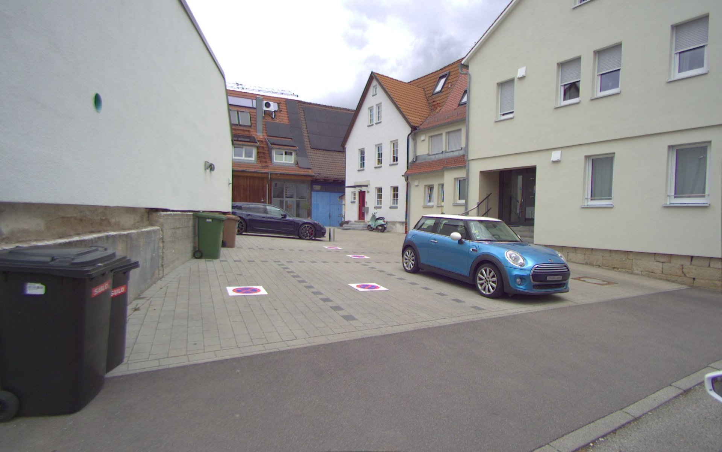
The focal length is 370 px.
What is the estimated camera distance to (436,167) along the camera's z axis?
18.9 m

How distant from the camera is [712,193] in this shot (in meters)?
8.73

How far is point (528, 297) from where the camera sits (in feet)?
21.5

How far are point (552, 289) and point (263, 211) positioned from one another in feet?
39.9

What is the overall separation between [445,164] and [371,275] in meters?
10.0

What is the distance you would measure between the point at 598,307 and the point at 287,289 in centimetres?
515

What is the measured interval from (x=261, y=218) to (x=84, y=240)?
12.0 m

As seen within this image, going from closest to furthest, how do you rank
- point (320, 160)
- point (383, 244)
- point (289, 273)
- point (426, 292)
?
1. point (426, 292)
2. point (289, 273)
3. point (383, 244)
4. point (320, 160)

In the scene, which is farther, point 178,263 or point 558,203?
point 558,203

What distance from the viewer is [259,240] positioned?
12708 mm

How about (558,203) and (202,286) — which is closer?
(202,286)

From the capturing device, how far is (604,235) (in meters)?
10.6

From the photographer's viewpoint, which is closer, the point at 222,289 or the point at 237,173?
the point at 222,289

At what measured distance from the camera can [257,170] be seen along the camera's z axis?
30.0 metres

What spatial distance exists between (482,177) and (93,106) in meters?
12.9

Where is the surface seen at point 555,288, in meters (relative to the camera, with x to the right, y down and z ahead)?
(3.40, 1.02, 6.57)

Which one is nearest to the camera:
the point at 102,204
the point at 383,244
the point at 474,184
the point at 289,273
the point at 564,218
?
the point at 102,204

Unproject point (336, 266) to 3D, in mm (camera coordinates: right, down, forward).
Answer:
(-631, 851, 8604)

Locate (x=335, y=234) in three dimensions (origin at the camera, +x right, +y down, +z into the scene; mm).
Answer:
(-1490, 275, 19616)

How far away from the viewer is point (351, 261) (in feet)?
31.0

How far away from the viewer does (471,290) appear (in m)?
6.96

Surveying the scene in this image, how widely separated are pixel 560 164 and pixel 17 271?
1272 cm

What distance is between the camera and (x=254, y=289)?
6013 millimetres
